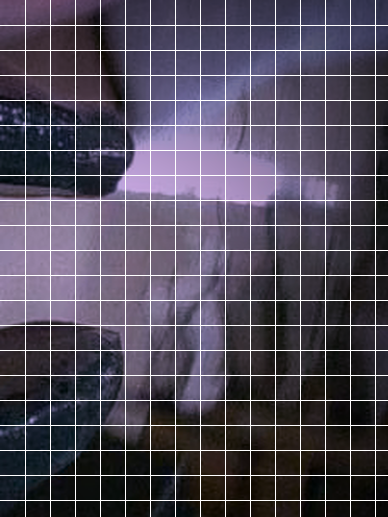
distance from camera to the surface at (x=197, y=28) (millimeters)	679
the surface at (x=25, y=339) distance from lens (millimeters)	97
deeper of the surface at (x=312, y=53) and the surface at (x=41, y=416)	surface at (x=312, y=53)
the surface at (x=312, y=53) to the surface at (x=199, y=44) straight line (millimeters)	138
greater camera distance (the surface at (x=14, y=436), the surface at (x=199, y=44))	surface at (x=199, y=44)
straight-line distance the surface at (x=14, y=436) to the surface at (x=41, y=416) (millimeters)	5
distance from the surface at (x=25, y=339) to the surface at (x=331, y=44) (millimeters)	721
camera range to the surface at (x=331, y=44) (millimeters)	751
